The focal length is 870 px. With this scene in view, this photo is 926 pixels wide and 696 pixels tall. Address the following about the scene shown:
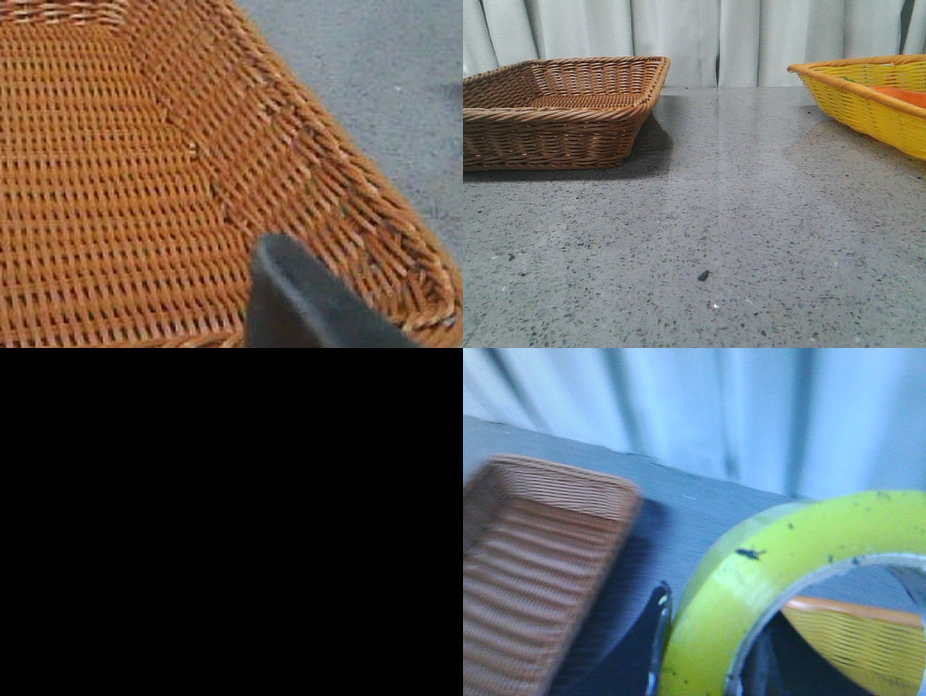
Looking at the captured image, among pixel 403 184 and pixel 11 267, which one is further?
pixel 403 184

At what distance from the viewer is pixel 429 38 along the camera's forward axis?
2.307 ft

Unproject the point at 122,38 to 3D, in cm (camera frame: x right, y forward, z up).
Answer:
(-6.5, 52.7, 8.3)

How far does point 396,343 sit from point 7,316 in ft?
0.847

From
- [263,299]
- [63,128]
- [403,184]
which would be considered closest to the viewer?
[263,299]

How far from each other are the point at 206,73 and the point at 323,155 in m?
0.100

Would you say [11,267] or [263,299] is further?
[11,267]

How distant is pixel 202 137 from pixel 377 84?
20.6cm

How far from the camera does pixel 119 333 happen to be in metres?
0.337

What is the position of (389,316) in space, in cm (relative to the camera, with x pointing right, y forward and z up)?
(5.5, 32.9, -5.0)

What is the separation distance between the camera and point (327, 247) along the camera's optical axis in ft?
1.239

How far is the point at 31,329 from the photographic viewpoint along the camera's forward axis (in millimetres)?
323

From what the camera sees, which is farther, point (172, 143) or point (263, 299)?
point (172, 143)

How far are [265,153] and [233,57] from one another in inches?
2.49

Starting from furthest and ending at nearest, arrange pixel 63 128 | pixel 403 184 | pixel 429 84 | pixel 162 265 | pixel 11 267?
pixel 429 84, pixel 403 184, pixel 63 128, pixel 162 265, pixel 11 267

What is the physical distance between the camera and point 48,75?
0.468 meters

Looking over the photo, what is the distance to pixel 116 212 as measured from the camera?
394 mm

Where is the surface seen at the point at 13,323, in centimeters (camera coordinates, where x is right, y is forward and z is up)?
(-8.1, 32.3, -5.6)

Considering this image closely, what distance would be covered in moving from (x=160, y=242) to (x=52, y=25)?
191 mm

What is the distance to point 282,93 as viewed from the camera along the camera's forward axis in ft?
1.384

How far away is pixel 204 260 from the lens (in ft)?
1.266

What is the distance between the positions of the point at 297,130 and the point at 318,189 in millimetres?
33

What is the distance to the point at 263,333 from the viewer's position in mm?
107
